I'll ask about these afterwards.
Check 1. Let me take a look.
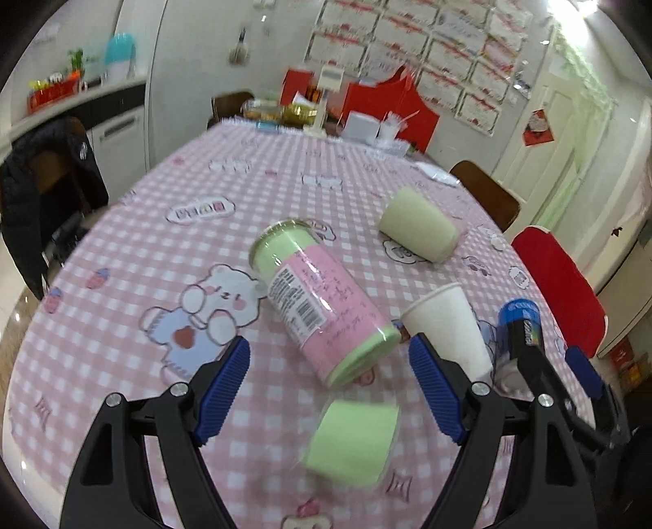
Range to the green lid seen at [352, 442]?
That's 114 millimetres.

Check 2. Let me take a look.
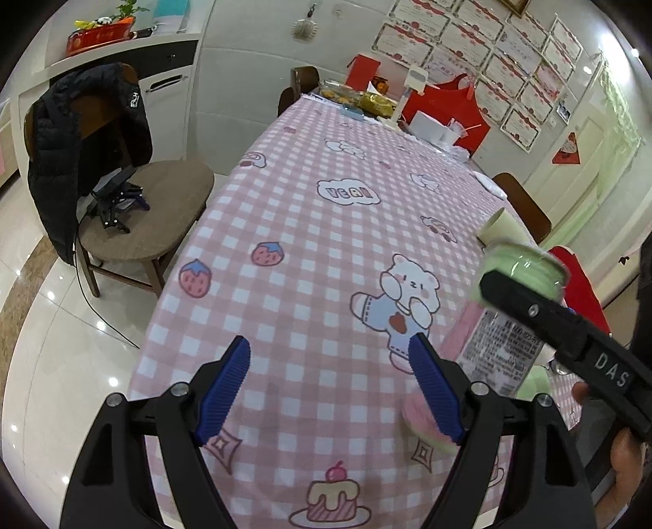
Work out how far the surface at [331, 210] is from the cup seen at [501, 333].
Roughly 224 millimetres in a straight line.

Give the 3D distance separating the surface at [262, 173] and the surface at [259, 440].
roughly 274 millimetres

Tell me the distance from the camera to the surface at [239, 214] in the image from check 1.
Roughly 316 millimetres.

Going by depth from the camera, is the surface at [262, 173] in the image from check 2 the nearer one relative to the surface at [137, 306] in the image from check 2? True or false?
True

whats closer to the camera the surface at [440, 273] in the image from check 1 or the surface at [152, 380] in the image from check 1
It's the surface at [152, 380] in the image from check 1.

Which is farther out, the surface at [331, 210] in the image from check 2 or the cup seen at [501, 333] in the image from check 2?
The surface at [331, 210] in the image from check 2 is more distant.

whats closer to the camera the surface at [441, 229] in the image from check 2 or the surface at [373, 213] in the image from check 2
The surface at [373, 213] in the image from check 2 is closer.

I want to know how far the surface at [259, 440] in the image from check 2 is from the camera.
About 123 millimetres from the camera.

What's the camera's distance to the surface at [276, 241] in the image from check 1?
203 millimetres, roughly.

